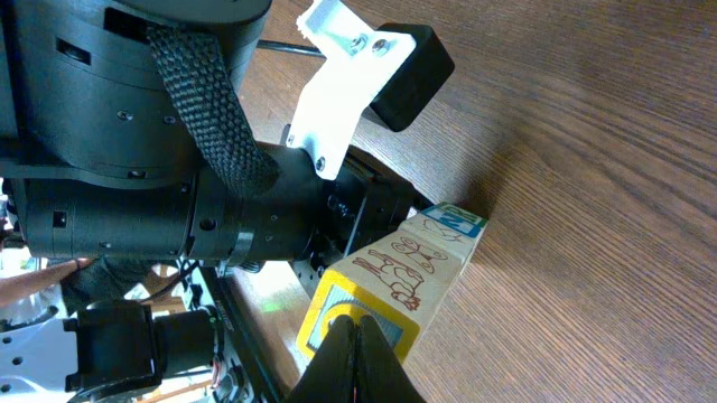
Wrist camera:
**Question:** What's the depth to the surface at <31, 165> (inches)? Answer in a sentence.
**Answer:** Measured from the camera, the surface at <31, 165> is 3.7 inches away.

**Question:** The surface at <493, 162> from the surface at <573, 26>, distance (inches)? Answer in a sentence.
**Answer:** The 3D distance between the surface at <493, 162> and the surface at <573, 26> comes to 3.3 inches.

**Question:** Which of the two, the surface at <37, 122> or the surface at <573, 26>, is further from the camera? Answer in a sentence.
**Answer:** Of the surface at <37, 122> and the surface at <573, 26>, the one sitting further away is the surface at <573, 26>.

**Question:** Guess how far the surface at <170, 43> is from the lens. I need it in inches. Answer in a sentence.
**Answer:** The surface at <170, 43> sits 3.0 inches from the camera.

**Question:** What's the z-distance of the surface at <493, 162> from the camera (inches)? Answer in a sentence.
**Answer:** The surface at <493, 162> is at a depth of 8.7 inches.

